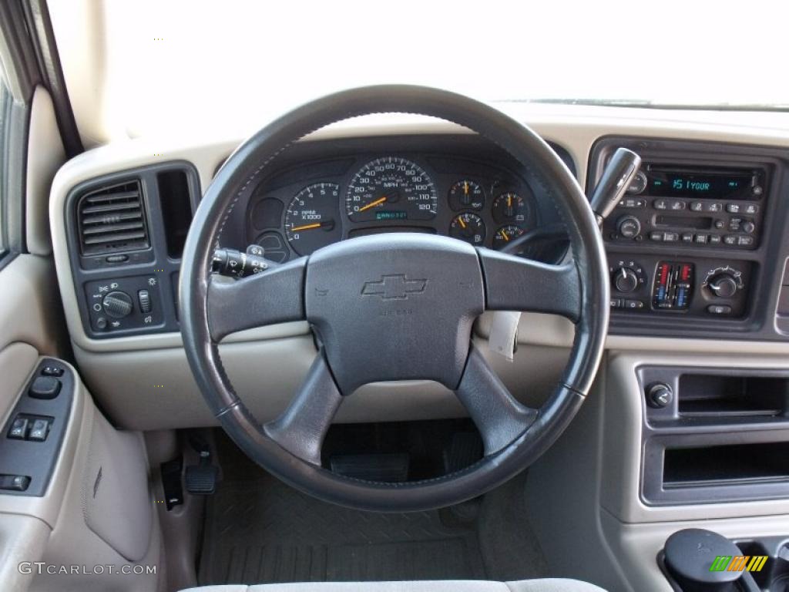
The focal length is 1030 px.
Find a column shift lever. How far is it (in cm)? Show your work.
Location: (614, 183)
Endpoints: (597, 223), (631, 150)
Span in the image = sqrt((631 - 597)**2 + (223 - 150)**2) = 81 px
Real span ~ 8.2 cm
Depth = focal length * real span / span in the image = 1030 * 8.2 / 81 = 104.3 cm
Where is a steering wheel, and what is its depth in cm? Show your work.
Location: (394, 313)
Endpoints: (182, 316), (605, 309)
Span in the image = sqrt((605 - 182)**2 + (316 - 309)**2) = 423 px
Real span ~ 39.4 cm
Depth = focal length * real span / span in the image = 1030 * 39.4 / 423 = 95.9 cm
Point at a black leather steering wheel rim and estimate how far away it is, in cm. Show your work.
Location: (296, 271)
Endpoints: (182, 313), (605, 290)
Span in the image = sqrt((605 - 182)**2 + (313 - 290)**2) = 424 px
Real span ~ 38.6 cm
Depth = focal length * real span / span in the image = 1030 * 38.6 / 424 = 93.8 cm
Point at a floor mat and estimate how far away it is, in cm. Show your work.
Location: (325, 539)
Endpoints: (206, 529), (481, 556)
Span in the image = sqrt((481 - 206)**2 + (556 - 529)**2) = 276 px
Real span ~ 41.8 cm
Depth = focal length * real span / span in the image = 1030 * 41.8 / 276 = 156.0 cm
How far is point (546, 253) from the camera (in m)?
1.221
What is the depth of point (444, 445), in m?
1.560
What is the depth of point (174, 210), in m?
1.233
